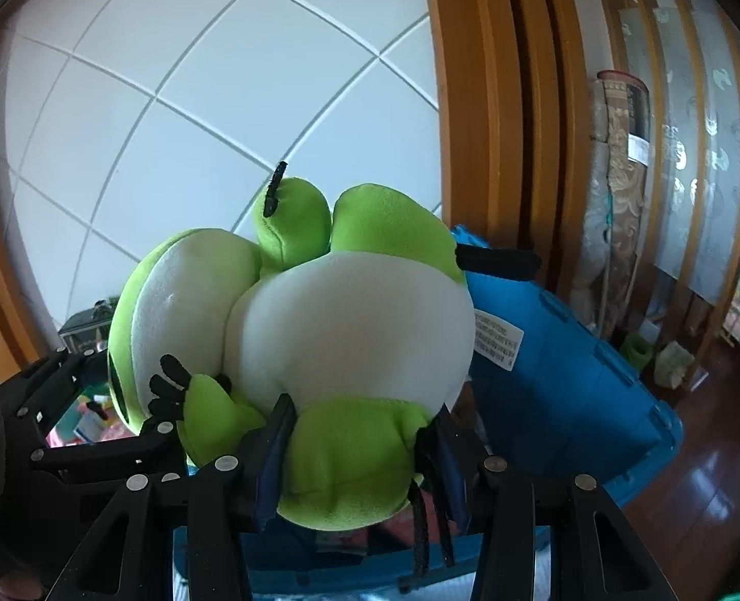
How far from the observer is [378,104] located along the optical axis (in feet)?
2.203

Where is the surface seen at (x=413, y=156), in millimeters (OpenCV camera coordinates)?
(112, -374, 754)

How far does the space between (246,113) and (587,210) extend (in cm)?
99.6

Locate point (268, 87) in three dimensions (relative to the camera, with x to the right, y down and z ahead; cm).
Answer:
(-23.2, -50.4, 59.3)

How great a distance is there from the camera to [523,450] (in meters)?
0.378

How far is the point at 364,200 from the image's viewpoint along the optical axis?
122 millimetres

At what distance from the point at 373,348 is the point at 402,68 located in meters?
0.804

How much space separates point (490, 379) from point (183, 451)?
0.476m

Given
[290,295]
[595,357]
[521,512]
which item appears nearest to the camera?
[521,512]

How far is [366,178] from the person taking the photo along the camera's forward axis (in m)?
0.759

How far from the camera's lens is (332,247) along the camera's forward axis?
0.411 ft

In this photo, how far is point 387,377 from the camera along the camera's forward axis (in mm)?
102

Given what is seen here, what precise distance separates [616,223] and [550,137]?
42.0 cm

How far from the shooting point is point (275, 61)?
56.2 cm

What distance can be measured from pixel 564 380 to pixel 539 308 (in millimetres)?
95

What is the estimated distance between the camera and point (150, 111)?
52.9 centimetres

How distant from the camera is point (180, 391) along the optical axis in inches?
3.94

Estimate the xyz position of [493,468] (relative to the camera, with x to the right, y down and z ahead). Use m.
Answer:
(0.034, 0.044, 0.072)

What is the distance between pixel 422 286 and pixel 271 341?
0.058 meters

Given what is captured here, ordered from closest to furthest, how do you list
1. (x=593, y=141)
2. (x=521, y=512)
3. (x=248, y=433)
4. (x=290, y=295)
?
(x=521, y=512) < (x=248, y=433) < (x=290, y=295) < (x=593, y=141)

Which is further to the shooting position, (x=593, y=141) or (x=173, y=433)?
(x=593, y=141)

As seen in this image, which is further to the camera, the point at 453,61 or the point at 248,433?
the point at 453,61

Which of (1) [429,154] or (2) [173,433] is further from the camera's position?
(1) [429,154]
